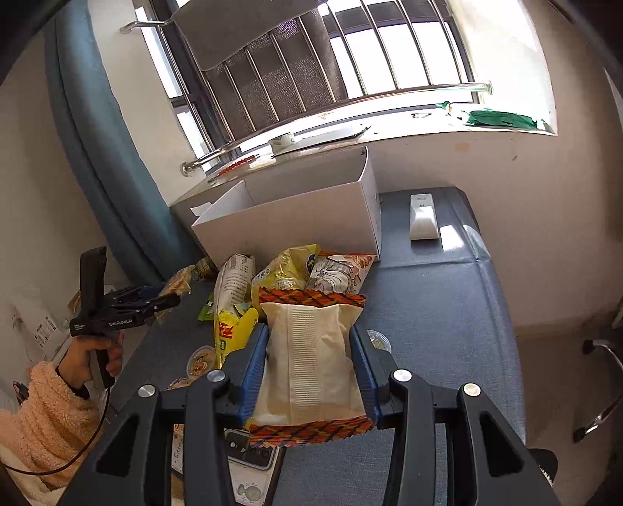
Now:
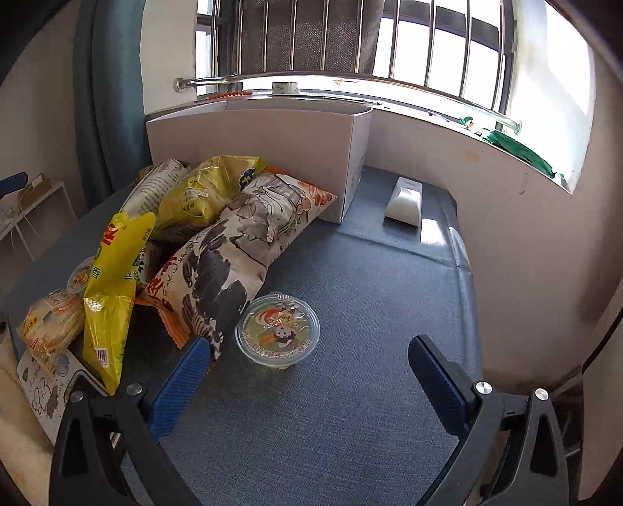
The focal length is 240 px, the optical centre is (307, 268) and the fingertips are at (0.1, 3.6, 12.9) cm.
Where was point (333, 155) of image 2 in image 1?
[358, 219]
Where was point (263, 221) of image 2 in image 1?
[330, 291]
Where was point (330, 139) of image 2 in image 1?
[351, 208]
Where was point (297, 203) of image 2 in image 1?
[349, 272]
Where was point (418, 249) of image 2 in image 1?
[444, 258]
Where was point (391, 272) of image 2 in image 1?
[428, 286]
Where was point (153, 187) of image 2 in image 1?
[233, 283]
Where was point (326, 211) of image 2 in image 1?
[370, 267]
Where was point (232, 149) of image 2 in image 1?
[278, 234]
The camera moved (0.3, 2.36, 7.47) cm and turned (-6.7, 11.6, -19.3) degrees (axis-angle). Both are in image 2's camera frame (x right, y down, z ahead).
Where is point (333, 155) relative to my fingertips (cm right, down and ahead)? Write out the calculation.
Same point in image 1: (358, 219)
Lens distortion: too large to triangulate
Depth ~ 20.7 cm
Right of the camera ~ 2.5 cm
Down from the camera ~ -10.7 cm
From the fingertips = (right, down, depth) - fingertips = (2.5, -10.7, 20.7) - (0.1, 3.6, 12.9) = (2.4, -14.3, 7.8) cm
Between the fingers? no
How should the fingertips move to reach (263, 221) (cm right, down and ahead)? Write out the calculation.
Same point in image 1: (330, 291)
Lens distortion: small
Corrected for the turn = (330, 291) rotated by (6.7, -11.6, 19.3) degrees = (278, 261)
Shift in y = 261 - 221 = 40 px
Pixels from centre = 261 - 268 = -7 px
Depth = (focal length * move down - pixels from centre * move ahead) / shift = (240 * 2.36 - (-7) * 7.47) / 40 = (566.4 - (-52.29)) / 40 = 618.69 / 40 = 15.5 cm
Right of the camera = (x - centre x) * depth / focal length = (263 - 307) * 15.5 / 240 = -2.8 cm
Down from the camera = (y - centre y) * depth / focal length = (221 - 268) * 15.5 / 240 = -3.0 cm
From the fingertips = (right, down, depth) - fingertips = (-2.8, -3.0, 15.5) - (0.1, 3.6, 12.9) = (-2.9, -6.6, 2.6) cm
Between the fingers? no
